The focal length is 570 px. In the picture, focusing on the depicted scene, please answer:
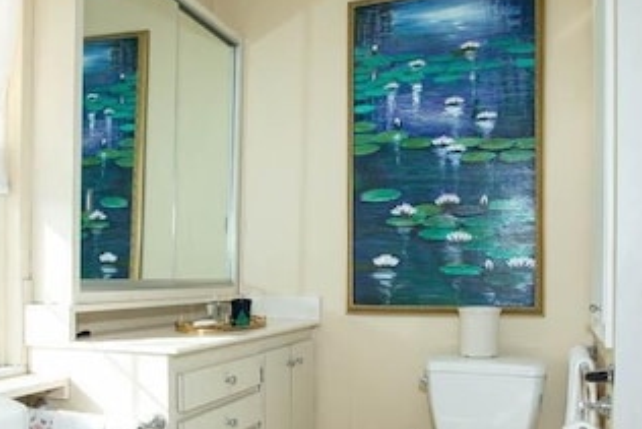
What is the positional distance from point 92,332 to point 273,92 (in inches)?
52.9

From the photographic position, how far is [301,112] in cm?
264

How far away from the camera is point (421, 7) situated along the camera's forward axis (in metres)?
2.51

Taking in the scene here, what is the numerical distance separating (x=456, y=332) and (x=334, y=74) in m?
1.25

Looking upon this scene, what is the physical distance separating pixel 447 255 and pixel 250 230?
915 millimetres

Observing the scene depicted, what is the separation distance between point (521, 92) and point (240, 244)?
138 centimetres

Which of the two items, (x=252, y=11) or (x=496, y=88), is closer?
(x=496, y=88)

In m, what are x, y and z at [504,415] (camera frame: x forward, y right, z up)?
(1.95, 0.66, -0.72)

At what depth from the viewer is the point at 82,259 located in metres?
1.83

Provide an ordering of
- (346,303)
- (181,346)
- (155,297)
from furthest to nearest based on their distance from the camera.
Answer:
(346,303)
(155,297)
(181,346)

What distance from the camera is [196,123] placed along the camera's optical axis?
2447mm

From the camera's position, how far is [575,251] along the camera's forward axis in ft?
7.24

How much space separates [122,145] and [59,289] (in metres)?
0.56

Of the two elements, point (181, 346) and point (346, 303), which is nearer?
point (181, 346)

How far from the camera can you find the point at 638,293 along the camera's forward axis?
59.0 inches

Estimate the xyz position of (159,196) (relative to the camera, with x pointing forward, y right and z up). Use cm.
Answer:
(219, -60, 6)

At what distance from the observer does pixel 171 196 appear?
2264mm

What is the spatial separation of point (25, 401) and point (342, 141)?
1.57 meters

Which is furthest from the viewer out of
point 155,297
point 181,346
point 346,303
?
point 346,303

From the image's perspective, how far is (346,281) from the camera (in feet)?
8.15

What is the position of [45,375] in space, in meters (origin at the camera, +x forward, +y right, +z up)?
(1.66, -0.79, -0.47)

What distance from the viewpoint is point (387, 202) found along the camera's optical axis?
2453mm
